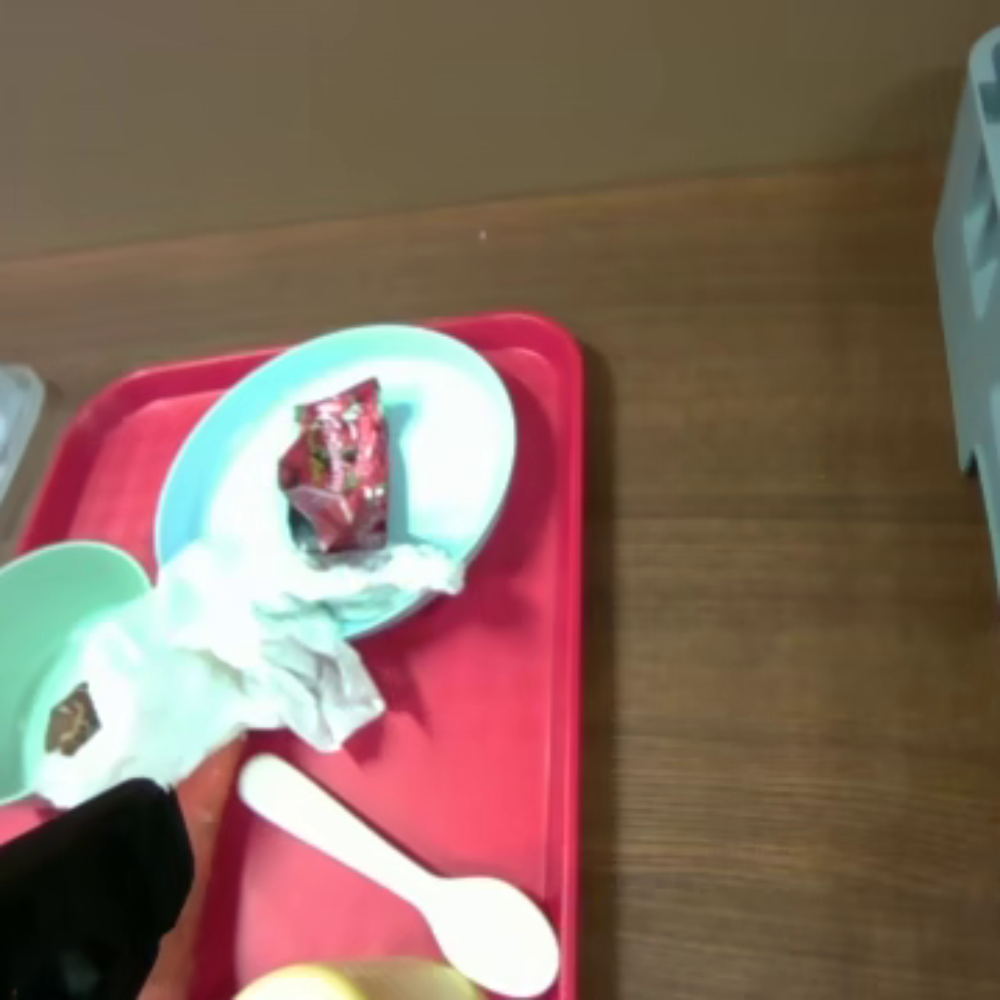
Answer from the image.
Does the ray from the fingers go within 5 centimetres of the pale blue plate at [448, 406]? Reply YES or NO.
NO
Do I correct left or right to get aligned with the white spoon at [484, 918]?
left
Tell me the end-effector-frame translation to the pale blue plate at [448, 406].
left: 8.0 centimetres; down: 7.5 centimetres; forward: 35.9 centimetres
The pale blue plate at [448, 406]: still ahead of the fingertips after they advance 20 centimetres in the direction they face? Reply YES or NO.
YES
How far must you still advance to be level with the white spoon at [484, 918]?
15.5 centimetres
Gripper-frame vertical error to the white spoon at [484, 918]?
down: 19.6 centimetres
